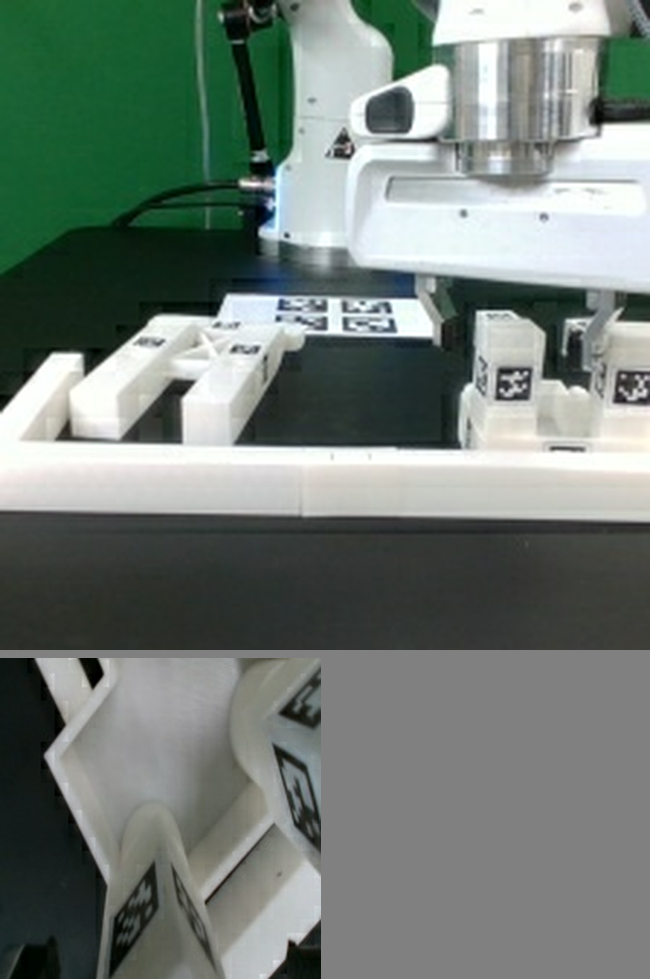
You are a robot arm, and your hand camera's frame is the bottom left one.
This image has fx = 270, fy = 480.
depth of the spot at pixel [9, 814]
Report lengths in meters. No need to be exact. approx. 0.14 meters
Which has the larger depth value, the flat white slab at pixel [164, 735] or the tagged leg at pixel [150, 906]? the flat white slab
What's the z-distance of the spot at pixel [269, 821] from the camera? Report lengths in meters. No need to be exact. approx. 0.13 meters
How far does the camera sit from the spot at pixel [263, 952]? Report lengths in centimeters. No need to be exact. approx. 14 centimeters
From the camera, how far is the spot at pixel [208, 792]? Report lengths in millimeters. approx. 149 millimeters
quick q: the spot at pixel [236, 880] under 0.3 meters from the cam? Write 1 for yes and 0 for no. 1
